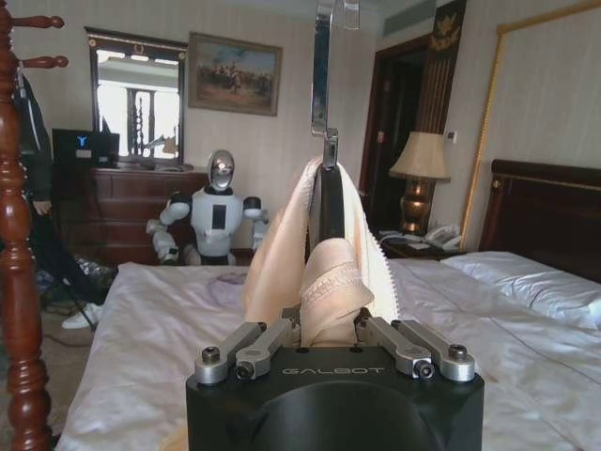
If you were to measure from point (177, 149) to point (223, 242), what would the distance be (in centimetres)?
151.3

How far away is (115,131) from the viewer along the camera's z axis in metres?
3.038

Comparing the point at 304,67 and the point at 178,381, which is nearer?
the point at 178,381

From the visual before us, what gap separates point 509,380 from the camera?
3.257 feet

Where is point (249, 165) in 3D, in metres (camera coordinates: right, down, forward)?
(-0.512, -0.619, 3.545)

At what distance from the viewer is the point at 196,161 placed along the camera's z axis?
132.79 inches

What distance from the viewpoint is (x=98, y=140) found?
2.695 metres

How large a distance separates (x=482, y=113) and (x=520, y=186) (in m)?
0.622

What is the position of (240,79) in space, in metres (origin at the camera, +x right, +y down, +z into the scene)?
(-0.555, -1.352, 3.298)

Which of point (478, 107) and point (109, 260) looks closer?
point (478, 107)

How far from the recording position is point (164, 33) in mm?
3014

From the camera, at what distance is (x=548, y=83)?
6.568ft

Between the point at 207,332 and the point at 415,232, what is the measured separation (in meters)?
1.969

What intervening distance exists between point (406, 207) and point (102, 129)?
8.210ft

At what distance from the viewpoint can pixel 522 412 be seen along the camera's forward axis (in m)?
0.895

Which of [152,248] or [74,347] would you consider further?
[152,248]

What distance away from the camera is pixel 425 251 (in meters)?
2.318

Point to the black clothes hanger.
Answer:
[329,202]

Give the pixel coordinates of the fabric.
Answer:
[329,282]
